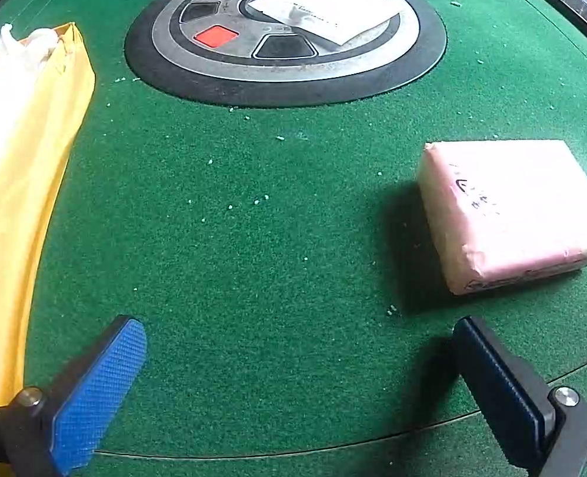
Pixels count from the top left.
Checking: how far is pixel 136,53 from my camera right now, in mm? 190mm
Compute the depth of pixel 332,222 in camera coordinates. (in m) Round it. 0.13m
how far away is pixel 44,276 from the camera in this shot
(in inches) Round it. 5in
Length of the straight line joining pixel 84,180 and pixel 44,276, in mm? 48mm
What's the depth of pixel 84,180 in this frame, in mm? 143mm
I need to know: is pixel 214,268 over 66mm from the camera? yes
